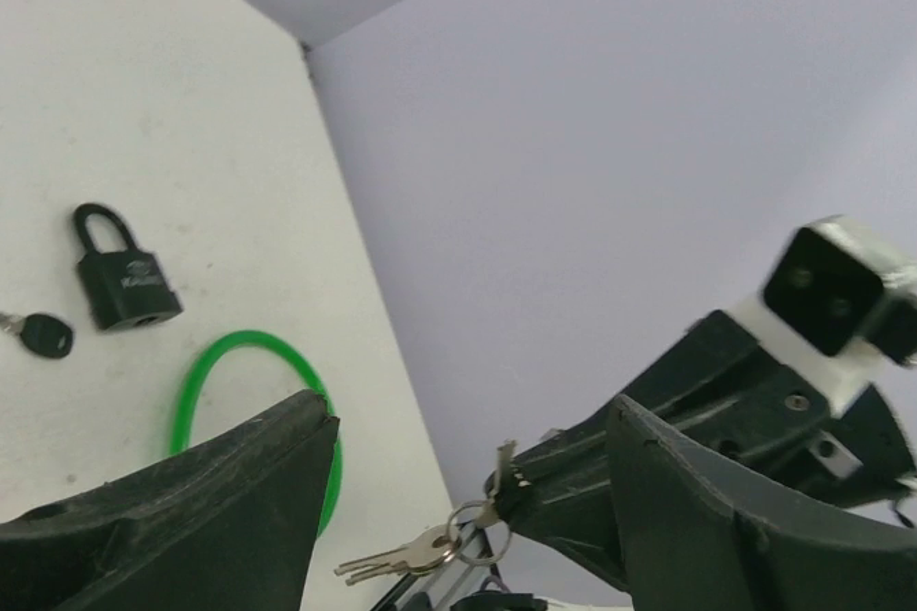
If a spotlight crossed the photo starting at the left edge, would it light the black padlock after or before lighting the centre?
before
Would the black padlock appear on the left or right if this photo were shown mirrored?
right
